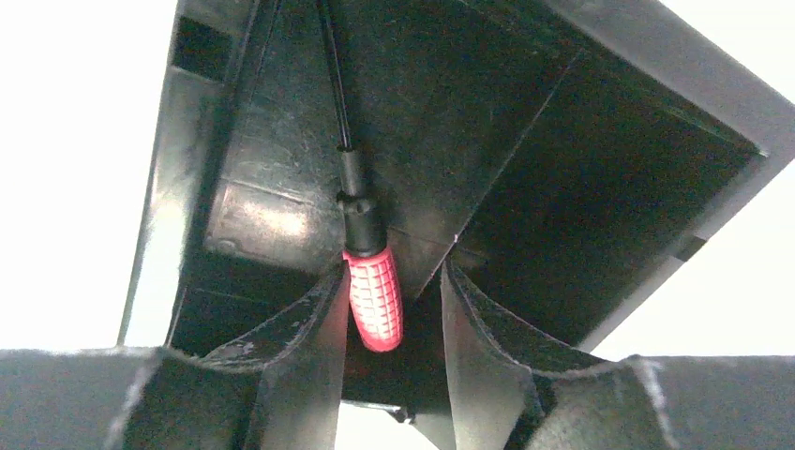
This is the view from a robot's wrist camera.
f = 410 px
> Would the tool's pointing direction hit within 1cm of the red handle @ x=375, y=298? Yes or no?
no
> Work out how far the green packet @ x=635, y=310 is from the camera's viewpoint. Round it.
green packet not found
